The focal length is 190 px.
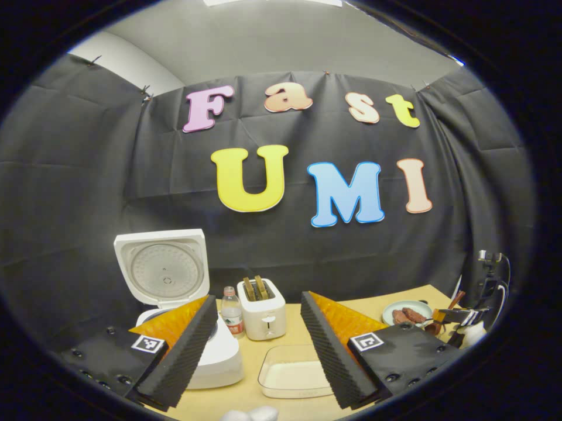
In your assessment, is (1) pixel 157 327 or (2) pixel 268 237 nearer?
(1) pixel 157 327

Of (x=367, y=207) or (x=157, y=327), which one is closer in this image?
(x=157, y=327)

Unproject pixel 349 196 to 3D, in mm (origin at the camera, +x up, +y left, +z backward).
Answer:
(74, -315, -811)

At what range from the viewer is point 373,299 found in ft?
2.28

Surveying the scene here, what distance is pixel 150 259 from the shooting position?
0.39 metres

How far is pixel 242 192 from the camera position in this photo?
81.9cm

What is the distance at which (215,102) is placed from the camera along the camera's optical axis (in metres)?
0.84

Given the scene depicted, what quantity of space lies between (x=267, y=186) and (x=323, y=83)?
0.78 metres

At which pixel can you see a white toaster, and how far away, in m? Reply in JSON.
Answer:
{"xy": [263, 308], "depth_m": 0.481}

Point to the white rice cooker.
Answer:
[209, 356]

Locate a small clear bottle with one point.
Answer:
(232, 312)

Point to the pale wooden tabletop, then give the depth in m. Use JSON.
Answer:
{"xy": [368, 305], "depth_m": 0.651}

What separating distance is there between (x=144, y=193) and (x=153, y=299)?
2.159 ft

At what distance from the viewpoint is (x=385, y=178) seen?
2.642ft

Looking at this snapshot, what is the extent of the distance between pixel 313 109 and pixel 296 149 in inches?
11.24

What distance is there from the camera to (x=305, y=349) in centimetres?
42.8

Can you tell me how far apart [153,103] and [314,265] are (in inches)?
57.92

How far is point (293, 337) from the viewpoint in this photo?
502 millimetres

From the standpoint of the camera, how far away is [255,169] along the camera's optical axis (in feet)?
2.72

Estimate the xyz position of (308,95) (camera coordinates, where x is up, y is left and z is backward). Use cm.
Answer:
(70.2, -17.4, -82.7)
